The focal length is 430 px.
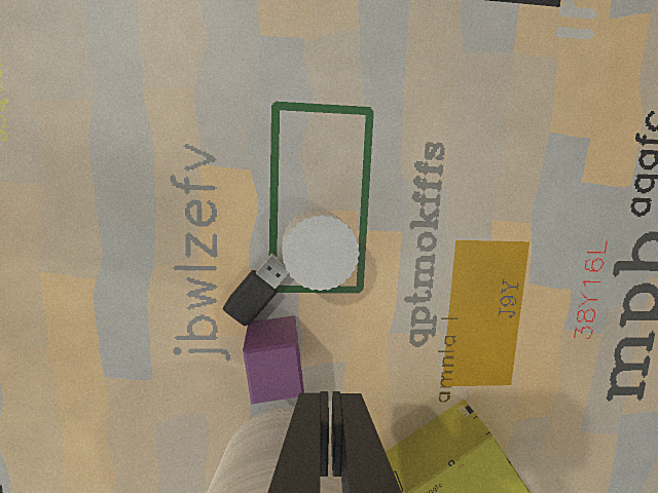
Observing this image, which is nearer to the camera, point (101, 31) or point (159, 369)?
point (101, 31)

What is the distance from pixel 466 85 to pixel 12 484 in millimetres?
296

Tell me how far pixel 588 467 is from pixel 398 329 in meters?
0.149

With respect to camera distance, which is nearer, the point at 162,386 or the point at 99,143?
the point at 99,143

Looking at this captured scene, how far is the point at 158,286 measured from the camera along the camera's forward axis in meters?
0.203

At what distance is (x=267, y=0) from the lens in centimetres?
18.5

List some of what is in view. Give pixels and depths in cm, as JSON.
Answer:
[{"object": "box", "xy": [453, 457], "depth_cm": 20.3}, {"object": "cap", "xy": [319, 250], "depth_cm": 18.3}, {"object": "block", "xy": [272, 359], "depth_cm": 17.9}, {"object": "plug", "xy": [256, 291], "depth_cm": 20.0}]

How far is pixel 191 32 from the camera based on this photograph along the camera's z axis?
18.4cm

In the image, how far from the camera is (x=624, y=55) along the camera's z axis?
8.18 inches

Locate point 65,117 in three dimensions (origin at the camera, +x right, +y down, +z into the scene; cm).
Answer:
(-11.4, -5.6, 18.5)

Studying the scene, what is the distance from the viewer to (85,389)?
20.9 centimetres

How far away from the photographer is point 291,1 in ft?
0.612

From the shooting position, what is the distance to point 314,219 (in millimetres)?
180

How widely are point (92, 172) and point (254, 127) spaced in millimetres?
75

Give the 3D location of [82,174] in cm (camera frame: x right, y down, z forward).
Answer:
(-10.9, -3.2, 19.0)

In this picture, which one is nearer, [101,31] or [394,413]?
[101,31]

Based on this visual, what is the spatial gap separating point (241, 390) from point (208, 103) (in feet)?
0.460

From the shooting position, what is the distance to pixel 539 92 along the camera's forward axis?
20.6 cm
